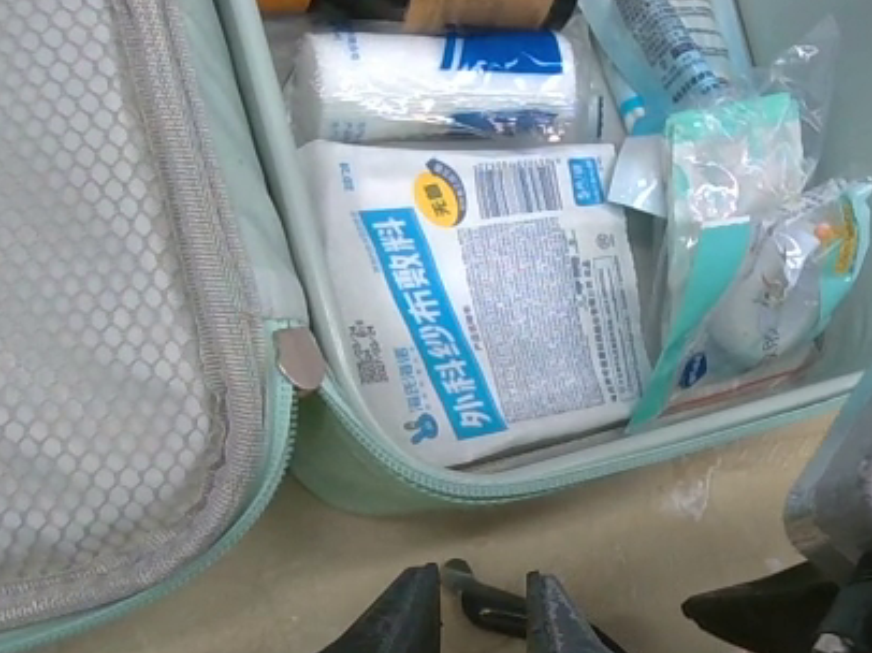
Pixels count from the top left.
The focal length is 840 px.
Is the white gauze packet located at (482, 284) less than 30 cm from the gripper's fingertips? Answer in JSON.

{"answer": true}

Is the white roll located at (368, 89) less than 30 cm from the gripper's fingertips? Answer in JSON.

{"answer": true}

